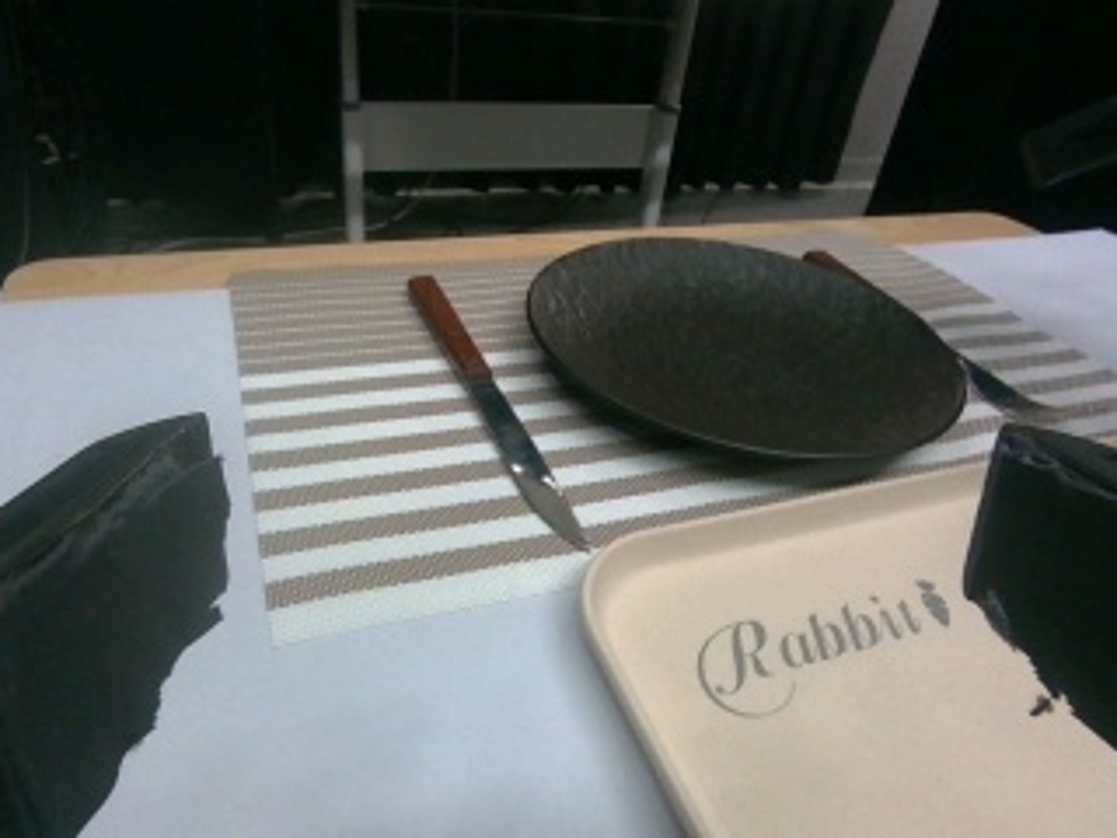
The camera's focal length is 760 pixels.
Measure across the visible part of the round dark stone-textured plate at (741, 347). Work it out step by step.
Real size ≈ 20.1 cm
Edge pixels: (528, 295), (962, 403)
Size in the image = √((962 − 528)² + (403 − 295)²) = 447 px
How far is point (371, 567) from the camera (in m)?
0.25
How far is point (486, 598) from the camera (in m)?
0.24
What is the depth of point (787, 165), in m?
2.70
